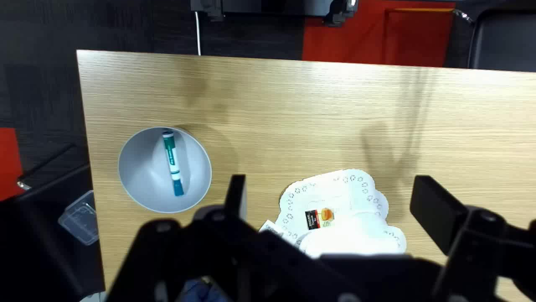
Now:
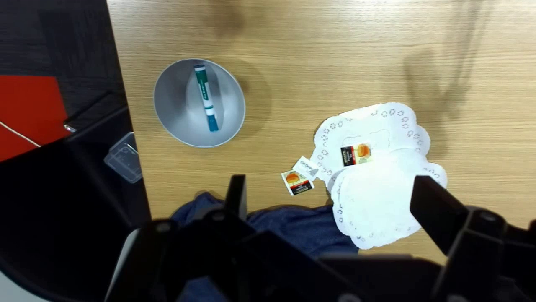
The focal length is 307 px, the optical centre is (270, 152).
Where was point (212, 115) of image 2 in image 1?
[178, 180]
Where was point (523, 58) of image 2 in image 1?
[463, 132]
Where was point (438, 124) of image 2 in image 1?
[395, 189]
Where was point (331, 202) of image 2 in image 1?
hidden
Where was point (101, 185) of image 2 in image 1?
[52, 248]
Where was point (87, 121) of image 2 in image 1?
[44, 175]
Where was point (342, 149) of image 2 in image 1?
[307, 213]
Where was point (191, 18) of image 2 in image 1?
[162, 88]
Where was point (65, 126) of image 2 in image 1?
[18, 183]
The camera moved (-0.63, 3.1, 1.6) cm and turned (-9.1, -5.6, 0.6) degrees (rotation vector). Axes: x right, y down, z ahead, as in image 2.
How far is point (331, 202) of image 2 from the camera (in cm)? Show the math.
Same point in image 1: hidden, so can't triangulate
Depth by eye ~ 71.9 cm
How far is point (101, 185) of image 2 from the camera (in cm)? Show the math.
Same point in image 1: (52, 248)
Lens distortion: small
Corrected for the turn = (52, 248) rotated by (9.1, 5.6, -0.6) degrees = (101, 194)
Disparity in y = 194 - 185 = 9 px, too small to triangulate
Depth by eye ~ 101.5 cm
